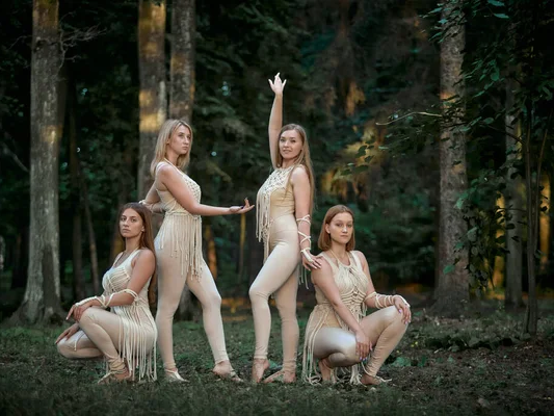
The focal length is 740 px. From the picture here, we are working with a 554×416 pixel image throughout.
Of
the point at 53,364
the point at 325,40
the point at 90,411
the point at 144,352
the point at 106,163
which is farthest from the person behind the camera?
the point at 325,40

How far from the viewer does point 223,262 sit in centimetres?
4347

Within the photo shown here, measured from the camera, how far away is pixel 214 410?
5.02m

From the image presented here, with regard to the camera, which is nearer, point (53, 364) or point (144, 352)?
point (144, 352)

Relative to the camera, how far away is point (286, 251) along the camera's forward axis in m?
6.59

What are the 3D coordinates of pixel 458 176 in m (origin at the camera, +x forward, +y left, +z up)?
(13.89, -3.41, 0.60)

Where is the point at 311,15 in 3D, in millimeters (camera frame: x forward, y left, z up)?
(20813, -965, 5426)

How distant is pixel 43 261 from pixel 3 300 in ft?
40.0

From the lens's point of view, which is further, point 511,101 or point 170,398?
point 511,101

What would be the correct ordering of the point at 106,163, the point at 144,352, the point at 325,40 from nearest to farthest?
1. the point at 144,352
2. the point at 106,163
3. the point at 325,40

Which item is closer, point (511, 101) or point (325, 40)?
point (511, 101)

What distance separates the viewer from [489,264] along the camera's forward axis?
883 cm

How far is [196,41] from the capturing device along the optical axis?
17889 millimetres

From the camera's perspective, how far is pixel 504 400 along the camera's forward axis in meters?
5.60

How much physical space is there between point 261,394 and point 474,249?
399 centimetres

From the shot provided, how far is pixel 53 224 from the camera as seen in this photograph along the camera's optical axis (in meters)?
13.4

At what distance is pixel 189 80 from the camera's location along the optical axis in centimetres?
1445

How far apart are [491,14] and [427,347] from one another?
394 centimetres

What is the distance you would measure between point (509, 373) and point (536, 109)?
3235 mm

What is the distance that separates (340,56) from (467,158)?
11.3 m

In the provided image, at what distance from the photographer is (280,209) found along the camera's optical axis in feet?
22.2

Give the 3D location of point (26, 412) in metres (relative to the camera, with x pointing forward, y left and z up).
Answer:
(4.80, 1.63, -1.33)

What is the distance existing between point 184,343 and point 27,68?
9.72 meters
